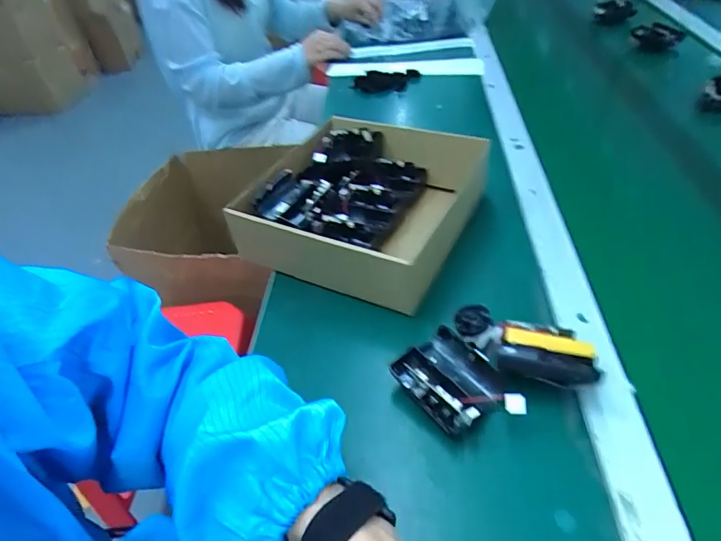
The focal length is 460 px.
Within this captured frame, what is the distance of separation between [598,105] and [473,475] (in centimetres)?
119.9

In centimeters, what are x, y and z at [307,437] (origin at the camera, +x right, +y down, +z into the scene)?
(-3.0, 9.4, 25.8)

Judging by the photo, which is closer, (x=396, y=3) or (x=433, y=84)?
(x=433, y=84)

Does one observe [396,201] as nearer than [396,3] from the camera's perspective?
Yes

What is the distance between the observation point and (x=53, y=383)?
0.243 metres

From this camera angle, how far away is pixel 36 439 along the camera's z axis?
8.87 inches

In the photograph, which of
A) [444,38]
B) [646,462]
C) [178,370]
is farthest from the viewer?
[444,38]

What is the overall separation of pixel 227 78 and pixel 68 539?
3.249ft

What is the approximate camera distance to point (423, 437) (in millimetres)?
389

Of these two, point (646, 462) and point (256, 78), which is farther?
point (256, 78)

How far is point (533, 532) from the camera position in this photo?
0.322 m

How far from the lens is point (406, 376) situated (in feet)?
1.245

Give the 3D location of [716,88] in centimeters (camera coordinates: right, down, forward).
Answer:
(54.5, -27.9, 70.4)

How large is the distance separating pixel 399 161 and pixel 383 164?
0.84 inches

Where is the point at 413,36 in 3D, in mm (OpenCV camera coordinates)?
(117, -516, 1015)

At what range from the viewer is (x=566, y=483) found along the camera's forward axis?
0.339 m

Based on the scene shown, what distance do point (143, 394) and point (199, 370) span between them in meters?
0.036

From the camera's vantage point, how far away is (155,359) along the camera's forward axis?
29.2cm

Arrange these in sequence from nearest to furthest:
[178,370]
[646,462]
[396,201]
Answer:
[178,370], [646,462], [396,201]

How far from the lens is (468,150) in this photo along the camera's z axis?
58.2 cm

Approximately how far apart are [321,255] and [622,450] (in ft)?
1.027

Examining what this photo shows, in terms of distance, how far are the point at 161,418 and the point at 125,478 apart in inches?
2.01

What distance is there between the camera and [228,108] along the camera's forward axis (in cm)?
108.7
